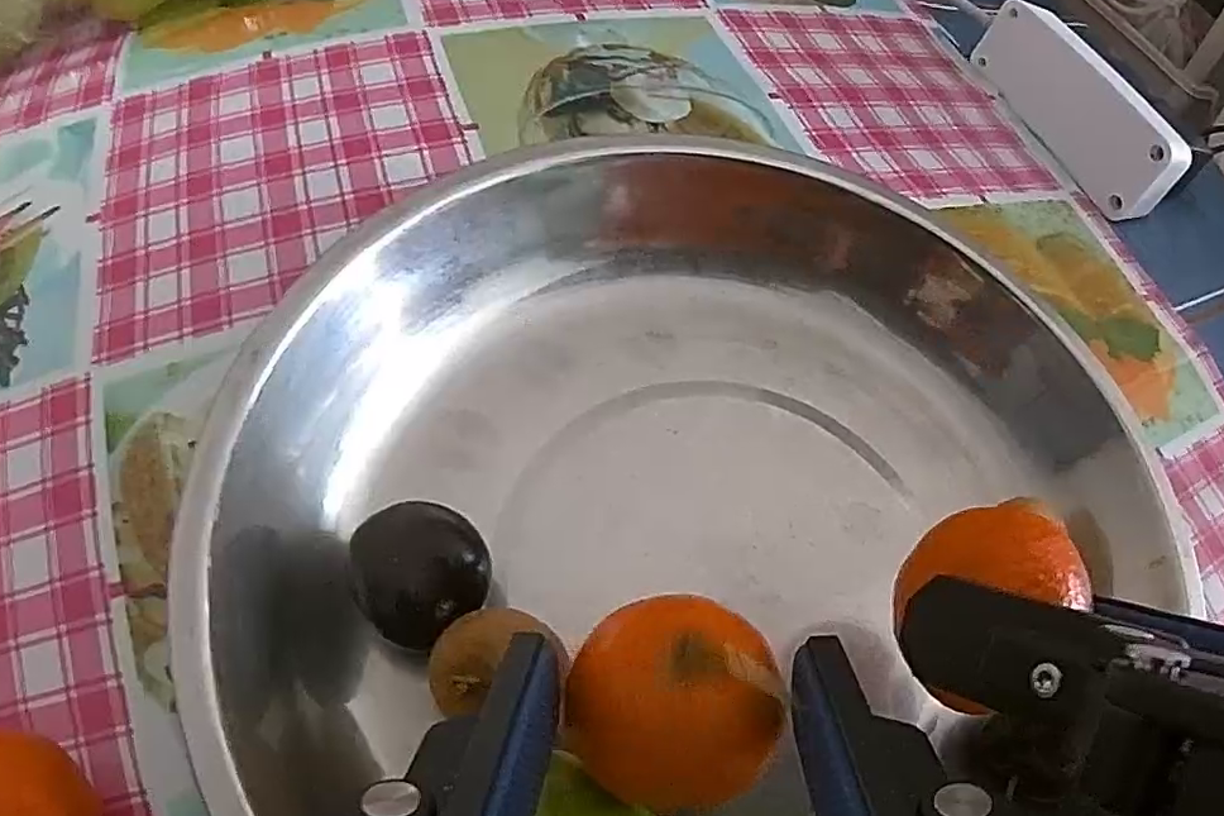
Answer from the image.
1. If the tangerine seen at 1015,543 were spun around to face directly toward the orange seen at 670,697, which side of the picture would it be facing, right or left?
left
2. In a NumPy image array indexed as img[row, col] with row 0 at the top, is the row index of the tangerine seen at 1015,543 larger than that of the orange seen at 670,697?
no
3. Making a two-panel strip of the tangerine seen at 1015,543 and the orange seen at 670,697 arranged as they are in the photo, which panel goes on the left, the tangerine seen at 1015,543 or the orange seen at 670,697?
the orange
